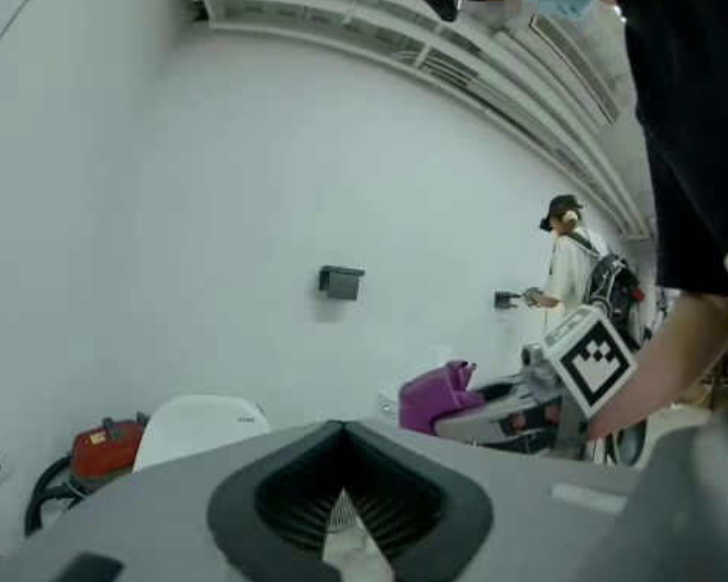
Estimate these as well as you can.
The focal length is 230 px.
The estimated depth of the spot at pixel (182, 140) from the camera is 828 mm.
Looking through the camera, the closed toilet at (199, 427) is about 538 mm away.
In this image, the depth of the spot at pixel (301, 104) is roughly 1042 mm.
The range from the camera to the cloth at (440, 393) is 210 mm.
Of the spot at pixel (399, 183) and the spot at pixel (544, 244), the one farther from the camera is the spot at pixel (544, 244).
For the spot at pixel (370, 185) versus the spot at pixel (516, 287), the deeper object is the spot at pixel (516, 287).
